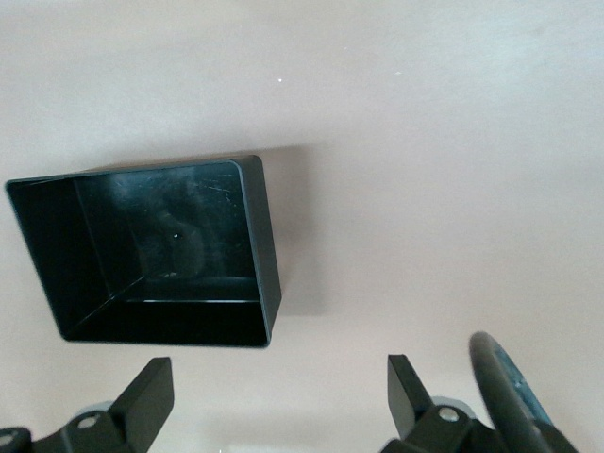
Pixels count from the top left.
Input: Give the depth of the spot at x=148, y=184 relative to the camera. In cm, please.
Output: 51.2 cm.
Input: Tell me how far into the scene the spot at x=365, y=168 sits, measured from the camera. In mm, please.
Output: Somewhere near 467 mm.
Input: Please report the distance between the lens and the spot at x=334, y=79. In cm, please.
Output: Estimated at 44.0 cm.
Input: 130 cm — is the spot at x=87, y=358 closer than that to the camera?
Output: yep
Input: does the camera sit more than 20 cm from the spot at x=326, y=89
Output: yep
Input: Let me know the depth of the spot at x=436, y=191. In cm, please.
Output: The camera is 45.7 cm from the spot at x=436, y=191.
